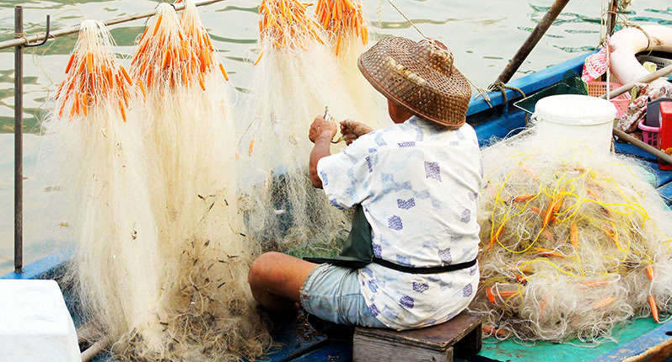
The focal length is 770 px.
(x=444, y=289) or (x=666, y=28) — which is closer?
(x=444, y=289)

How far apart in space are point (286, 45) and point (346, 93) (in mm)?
495

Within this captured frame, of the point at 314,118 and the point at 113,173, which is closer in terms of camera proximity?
the point at 113,173

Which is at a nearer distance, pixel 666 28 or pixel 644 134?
pixel 644 134

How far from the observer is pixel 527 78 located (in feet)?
19.8

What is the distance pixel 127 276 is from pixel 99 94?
0.77 m

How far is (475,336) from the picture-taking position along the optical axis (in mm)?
3158

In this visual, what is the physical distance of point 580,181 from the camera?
12.2 feet

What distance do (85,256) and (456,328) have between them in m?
1.59

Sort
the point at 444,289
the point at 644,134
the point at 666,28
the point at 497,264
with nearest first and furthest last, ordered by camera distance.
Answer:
the point at 444,289 → the point at 497,264 → the point at 644,134 → the point at 666,28

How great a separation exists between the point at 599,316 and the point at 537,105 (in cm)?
151

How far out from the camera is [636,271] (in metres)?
3.60

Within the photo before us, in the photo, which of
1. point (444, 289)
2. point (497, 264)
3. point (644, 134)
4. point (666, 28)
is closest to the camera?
point (444, 289)

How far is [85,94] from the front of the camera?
3.14 m

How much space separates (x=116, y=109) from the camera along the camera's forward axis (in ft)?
10.5

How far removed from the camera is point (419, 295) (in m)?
2.92

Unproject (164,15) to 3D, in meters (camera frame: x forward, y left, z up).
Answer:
(3.29, 0.73, 0.71)

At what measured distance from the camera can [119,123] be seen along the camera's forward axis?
322cm

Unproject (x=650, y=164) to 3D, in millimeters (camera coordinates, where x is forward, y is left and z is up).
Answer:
(5046, -2072, 108)

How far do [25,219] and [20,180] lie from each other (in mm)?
2615

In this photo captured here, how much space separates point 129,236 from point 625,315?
7.33 ft

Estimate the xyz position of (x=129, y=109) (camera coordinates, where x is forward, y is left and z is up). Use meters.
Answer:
(3.28, 0.88, 0.31)

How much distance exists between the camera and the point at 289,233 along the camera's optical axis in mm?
4156
